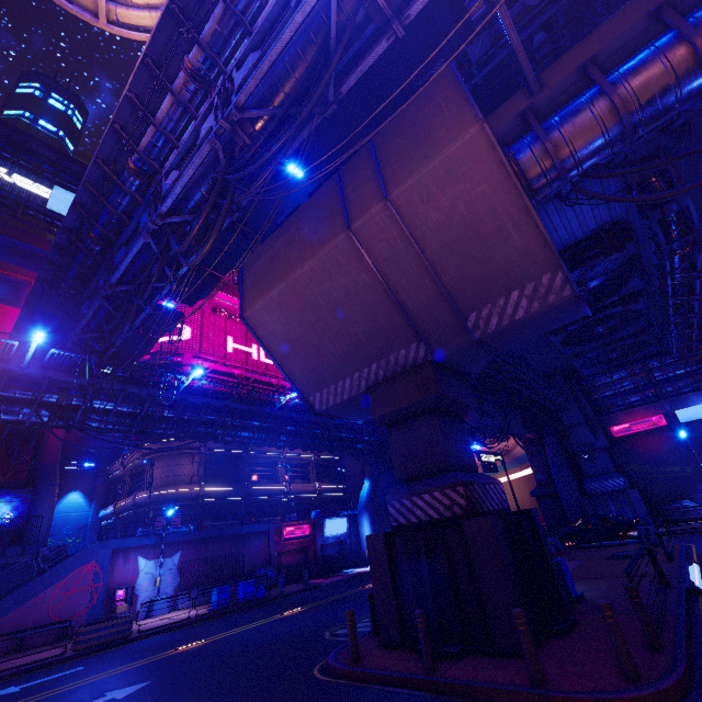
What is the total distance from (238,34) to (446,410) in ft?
46.8

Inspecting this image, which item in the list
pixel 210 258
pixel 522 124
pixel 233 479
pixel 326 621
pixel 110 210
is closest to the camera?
pixel 522 124

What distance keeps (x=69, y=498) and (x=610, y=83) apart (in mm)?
50294

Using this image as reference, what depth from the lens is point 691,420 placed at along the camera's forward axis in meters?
28.3

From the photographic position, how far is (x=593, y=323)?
813 inches

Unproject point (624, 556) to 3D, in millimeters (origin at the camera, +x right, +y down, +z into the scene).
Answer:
(12646, 9503, 16219)

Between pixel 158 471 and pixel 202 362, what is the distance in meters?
11.0

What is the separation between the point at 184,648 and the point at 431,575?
11.3m

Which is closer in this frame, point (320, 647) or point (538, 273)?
point (538, 273)

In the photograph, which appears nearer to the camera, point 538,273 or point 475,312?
point 538,273

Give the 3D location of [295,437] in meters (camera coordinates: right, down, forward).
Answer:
(-4.90, 7.62, 31.05)

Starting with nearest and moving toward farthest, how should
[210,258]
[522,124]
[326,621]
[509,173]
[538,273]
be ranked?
1. [509,173]
2. [538,273]
3. [522,124]
4. [326,621]
5. [210,258]

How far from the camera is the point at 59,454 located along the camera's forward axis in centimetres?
3400

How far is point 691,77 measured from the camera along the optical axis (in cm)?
780

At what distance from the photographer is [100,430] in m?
20.0

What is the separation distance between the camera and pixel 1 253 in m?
36.3

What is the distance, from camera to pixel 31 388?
59.0 ft

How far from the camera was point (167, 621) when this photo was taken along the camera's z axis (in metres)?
19.5

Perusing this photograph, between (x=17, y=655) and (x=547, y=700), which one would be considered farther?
(x=17, y=655)

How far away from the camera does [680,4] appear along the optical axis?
26.4 ft

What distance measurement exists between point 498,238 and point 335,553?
118 ft

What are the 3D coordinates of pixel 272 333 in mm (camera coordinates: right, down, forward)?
(-3015, -654, 13492)

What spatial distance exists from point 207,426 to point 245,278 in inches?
529
